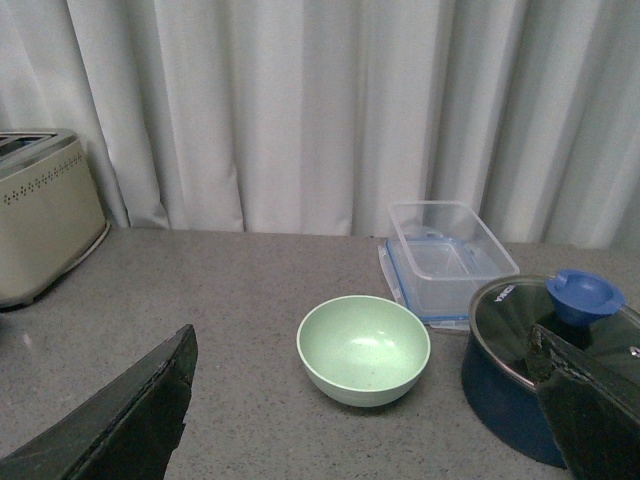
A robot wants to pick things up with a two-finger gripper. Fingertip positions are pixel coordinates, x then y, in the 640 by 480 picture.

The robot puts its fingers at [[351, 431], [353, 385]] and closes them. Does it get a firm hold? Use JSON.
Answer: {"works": true}

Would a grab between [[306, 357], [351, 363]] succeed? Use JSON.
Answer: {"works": false, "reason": "too_narrow"}

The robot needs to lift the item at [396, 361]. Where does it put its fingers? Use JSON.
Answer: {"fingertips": [[290, 357], [367, 363]]}

